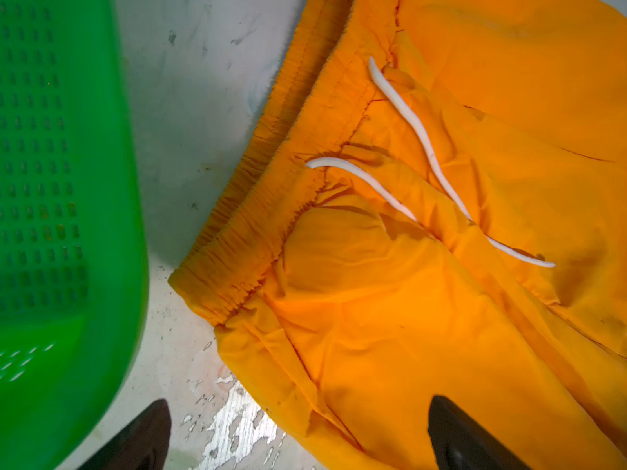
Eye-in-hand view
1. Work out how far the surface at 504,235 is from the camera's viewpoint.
around 0.237 m
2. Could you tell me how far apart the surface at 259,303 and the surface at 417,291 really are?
around 0.114 m
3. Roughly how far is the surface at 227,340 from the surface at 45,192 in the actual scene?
around 0.133 m
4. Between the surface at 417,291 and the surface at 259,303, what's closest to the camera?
the surface at 259,303
